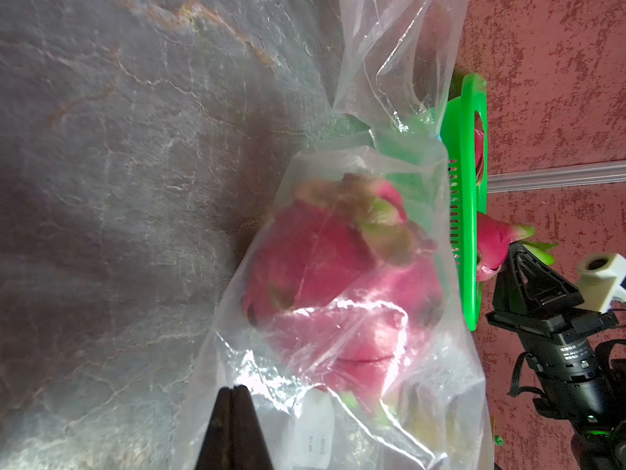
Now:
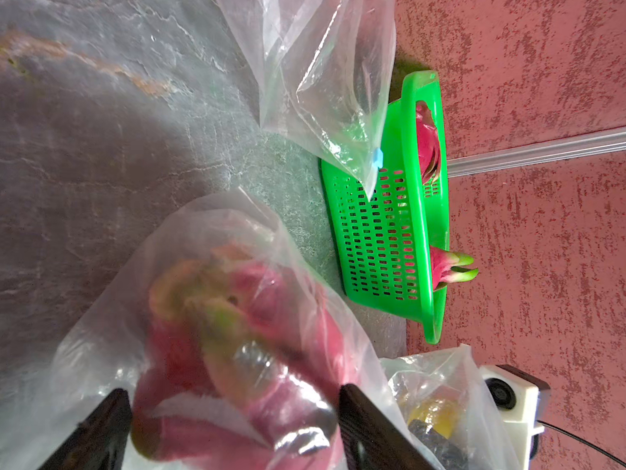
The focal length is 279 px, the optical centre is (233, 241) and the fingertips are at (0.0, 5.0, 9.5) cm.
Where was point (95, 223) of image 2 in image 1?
[225, 154]
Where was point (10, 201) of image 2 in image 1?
[183, 122]
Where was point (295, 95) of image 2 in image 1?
[375, 78]
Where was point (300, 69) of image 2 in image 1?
[382, 55]
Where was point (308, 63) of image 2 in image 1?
[390, 51]
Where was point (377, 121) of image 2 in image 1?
[439, 112]
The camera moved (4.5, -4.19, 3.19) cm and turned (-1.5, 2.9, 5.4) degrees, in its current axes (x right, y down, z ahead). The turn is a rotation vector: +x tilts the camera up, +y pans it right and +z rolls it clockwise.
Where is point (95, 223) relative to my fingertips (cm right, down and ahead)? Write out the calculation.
Match in image 1: (225, 154)
Lens distortion: small
With the camera's turn undone = (225, 154) rotated by (1.5, -2.9, -5.4) degrees = (202, 147)
Disparity in x = 202 - 95 = 107 px
Pixels from centre = 202 - 233 = -31 px
Depth = (focal length * move right - pixels from centre * move ahead) / disparity = (279 * 4.5 - (-31) * 3.19) / 107 = (1255.5 - (-98.89)) / 107 = 1354.39 / 107 = 12.7 cm
Right of the camera = (x - centre x) * depth / focal length = (95 - 233) * 12.7 / 279 = -6.3 cm
Down from the camera = (y - centre y) * depth / focal length = (223 - 241) * 12.7 / 279 = -0.8 cm
Offset = (right, down, depth) - fingertips = (-6.3, -0.8, 12.7) - (0.0, 5.0, 9.5) = (-6.3, -5.8, 3.2) cm
Between the fingers? no
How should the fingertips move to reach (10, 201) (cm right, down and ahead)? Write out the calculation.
Match in image 1: (183, 122)
Lens distortion: small
With the camera's turn undone = (183, 122) rotated by (1.5, -2.9, -5.4) degrees = (156, 118)
Disparity in x = 156 - 10 = 146 px
Pixels from centre = 156 - 233 = -77 px
Depth = (focal length * move right - pixels from centre * move ahead) / disparity = (279 * 4.5 - (-77) * 3.19) / 146 = (1255.5 - (-245.63)) / 146 = 1501.13 / 146 = 10.3 cm
Right of the camera = (x - centre x) * depth / focal length = (10 - 233) * 10.3 / 279 = -8.2 cm
Down from the camera = (y - centre y) * depth / focal length = (201 - 241) * 10.3 / 279 = -1.5 cm
Offset = (right, down, depth) - fingertips = (-8.2, -1.5, 10.3) - (0.0, 5.0, 9.5) = (-8.2, -6.5, 0.8) cm
Between the fingers? no
